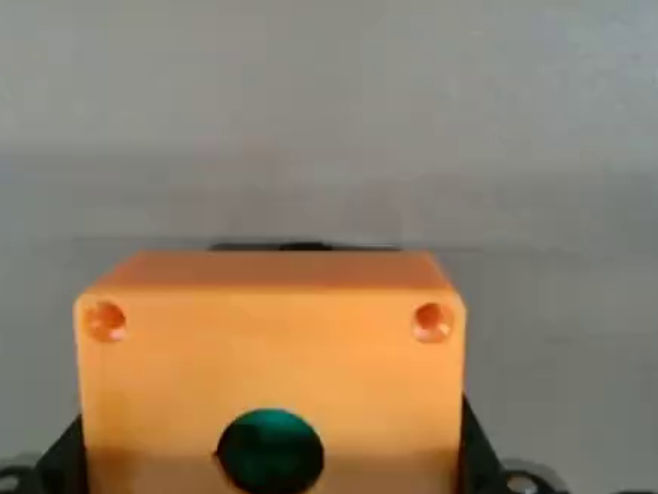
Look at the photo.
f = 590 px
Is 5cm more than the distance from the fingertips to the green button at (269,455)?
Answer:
yes
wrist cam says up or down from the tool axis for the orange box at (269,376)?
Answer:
up
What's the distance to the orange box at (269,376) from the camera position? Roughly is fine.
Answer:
12cm
